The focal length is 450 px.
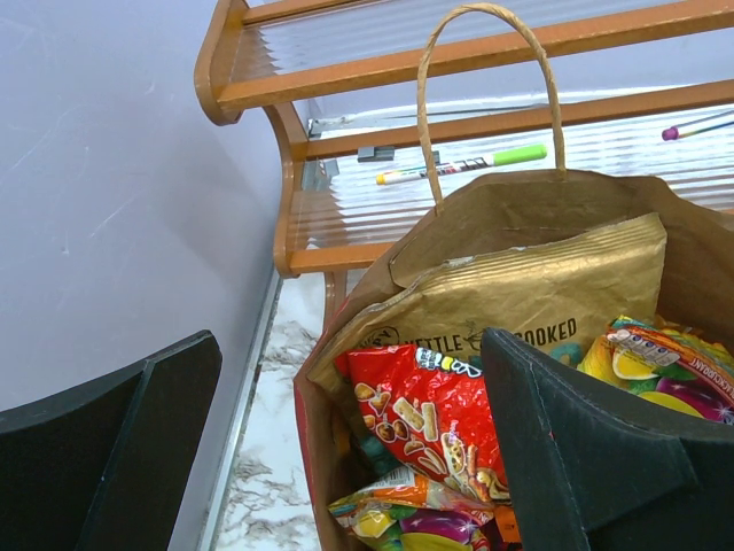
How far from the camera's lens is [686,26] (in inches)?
8.94

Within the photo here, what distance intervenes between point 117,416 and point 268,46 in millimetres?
293

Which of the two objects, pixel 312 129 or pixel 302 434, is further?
pixel 312 129

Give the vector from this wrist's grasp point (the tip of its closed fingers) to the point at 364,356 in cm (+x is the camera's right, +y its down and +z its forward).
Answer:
(0.3, 2.3, 10.4)

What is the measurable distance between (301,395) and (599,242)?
0.174 metres

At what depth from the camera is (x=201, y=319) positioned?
45.0 centimetres

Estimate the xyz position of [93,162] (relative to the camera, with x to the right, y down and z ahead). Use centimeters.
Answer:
(-20.3, -8.7, 32.6)

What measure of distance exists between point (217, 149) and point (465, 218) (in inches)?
12.20

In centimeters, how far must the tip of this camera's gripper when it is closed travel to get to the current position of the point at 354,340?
10.3

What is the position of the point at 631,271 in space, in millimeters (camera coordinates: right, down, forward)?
(144, -6, 247)

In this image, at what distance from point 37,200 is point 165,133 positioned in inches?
5.39

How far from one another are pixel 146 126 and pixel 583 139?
1.198 feet

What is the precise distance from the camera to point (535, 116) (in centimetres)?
38.9

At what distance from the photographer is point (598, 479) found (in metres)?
0.075

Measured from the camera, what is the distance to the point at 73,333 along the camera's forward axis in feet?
1.034

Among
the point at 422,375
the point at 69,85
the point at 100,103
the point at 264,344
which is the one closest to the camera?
the point at 422,375

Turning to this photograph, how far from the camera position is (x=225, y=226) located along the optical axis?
483mm

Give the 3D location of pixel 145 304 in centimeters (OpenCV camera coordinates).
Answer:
(-19.2, 2.0, 37.9)

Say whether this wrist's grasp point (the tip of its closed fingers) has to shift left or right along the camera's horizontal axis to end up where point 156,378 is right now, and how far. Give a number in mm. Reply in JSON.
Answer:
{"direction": "left", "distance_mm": 43}

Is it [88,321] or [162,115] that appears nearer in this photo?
[88,321]

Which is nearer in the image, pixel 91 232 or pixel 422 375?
pixel 422 375

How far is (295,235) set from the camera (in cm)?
38.7

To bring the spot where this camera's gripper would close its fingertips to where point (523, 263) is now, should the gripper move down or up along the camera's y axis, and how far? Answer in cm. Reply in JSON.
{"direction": "up", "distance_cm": 2.8}

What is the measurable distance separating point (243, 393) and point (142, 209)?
0.234 meters

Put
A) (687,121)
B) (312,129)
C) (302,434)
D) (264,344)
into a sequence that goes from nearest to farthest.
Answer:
(302,434), (687,121), (264,344), (312,129)

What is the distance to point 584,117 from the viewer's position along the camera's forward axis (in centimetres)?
37.7

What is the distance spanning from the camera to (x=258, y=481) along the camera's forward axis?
45.3 cm
